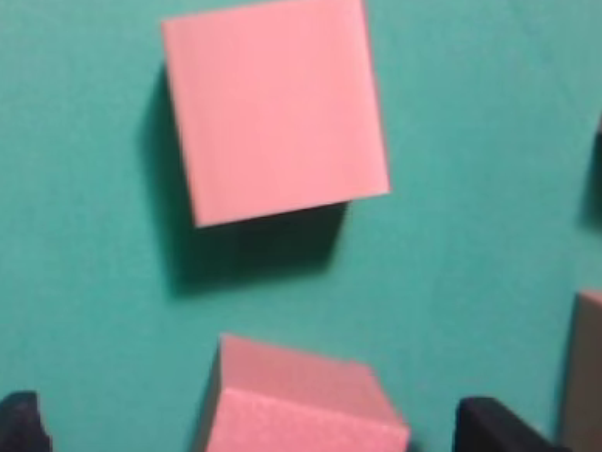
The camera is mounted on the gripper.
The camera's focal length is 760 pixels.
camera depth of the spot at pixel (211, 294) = 14.4 centimeters
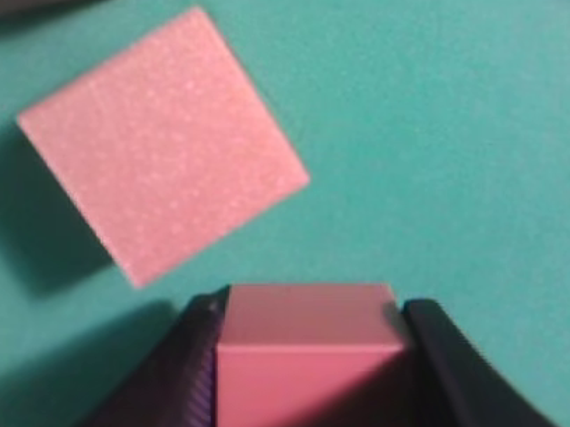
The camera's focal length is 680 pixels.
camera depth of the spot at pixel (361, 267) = 13.3 centimeters
